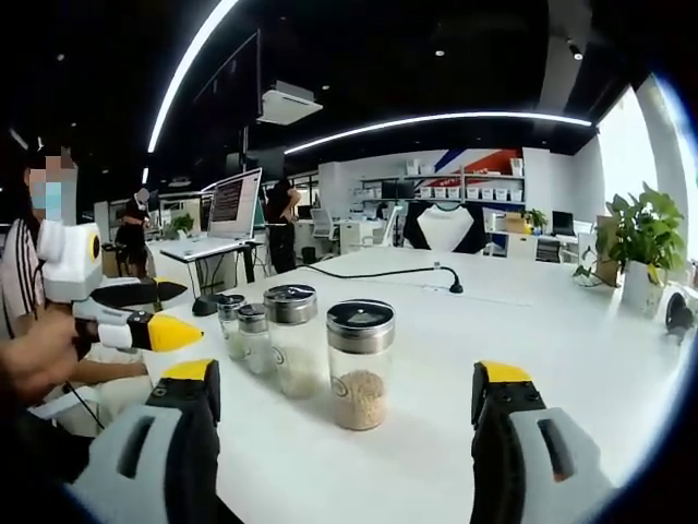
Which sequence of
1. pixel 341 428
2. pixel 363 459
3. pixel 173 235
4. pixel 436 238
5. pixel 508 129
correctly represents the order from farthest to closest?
pixel 508 129 → pixel 173 235 → pixel 436 238 → pixel 341 428 → pixel 363 459

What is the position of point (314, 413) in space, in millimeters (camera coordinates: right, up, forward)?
(-33, -161, 204)

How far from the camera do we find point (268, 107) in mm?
2619

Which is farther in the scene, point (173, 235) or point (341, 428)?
point (173, 235)

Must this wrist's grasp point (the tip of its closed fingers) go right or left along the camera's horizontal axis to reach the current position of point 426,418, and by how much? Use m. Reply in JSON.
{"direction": "right", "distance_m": 0.073}

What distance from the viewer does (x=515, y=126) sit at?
3.156 metres

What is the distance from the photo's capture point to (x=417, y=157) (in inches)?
200.00

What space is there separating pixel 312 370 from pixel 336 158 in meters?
6.377

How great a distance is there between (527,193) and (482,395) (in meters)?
5.257

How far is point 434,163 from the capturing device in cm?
488.8

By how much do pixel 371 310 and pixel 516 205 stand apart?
200.88 inches

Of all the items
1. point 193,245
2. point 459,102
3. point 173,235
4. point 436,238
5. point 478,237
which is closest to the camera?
point 193,245

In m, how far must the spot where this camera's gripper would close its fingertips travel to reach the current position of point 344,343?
0.036

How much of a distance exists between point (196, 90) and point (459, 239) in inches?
140.03

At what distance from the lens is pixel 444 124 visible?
13.121 ft

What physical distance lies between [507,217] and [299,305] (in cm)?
309.2

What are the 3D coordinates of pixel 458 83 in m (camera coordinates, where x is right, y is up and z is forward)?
(1.615, 2.541, 2.249)

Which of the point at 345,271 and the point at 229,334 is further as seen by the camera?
the point at 345,271

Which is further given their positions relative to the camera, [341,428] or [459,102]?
[459,102]

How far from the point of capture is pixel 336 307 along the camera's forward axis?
0.189 metres

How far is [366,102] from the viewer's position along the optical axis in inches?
125.23

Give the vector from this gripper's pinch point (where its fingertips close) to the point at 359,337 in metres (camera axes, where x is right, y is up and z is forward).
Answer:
(-0.002, 0.001, 0.029)

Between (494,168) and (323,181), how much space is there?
431.3 centimetres

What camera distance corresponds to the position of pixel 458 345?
12.33 inches

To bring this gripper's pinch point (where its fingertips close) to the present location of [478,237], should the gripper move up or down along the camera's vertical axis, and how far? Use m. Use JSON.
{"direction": "up", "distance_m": 0.181}

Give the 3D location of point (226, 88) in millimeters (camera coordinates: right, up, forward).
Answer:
(-427, 617, 566)

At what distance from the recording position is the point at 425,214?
4.122 ft
